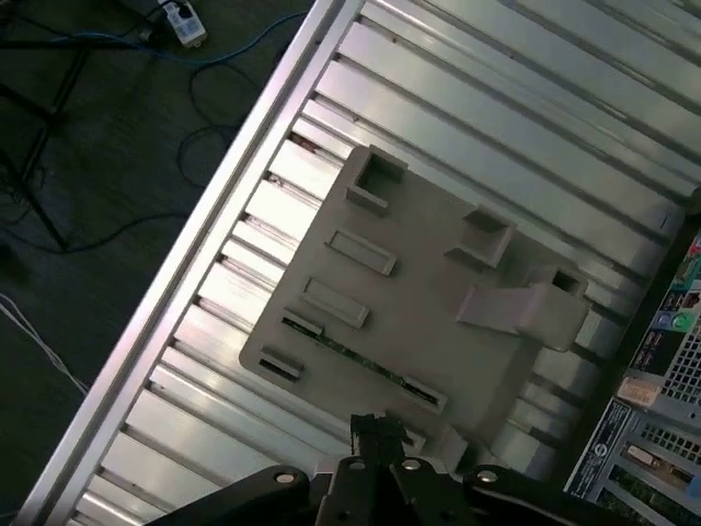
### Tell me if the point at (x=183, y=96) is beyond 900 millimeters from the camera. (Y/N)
Y

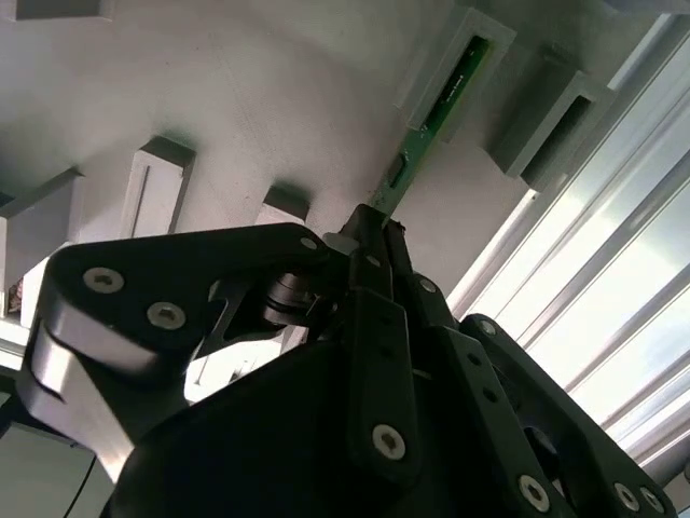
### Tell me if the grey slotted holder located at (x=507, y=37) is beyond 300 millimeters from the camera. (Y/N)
N

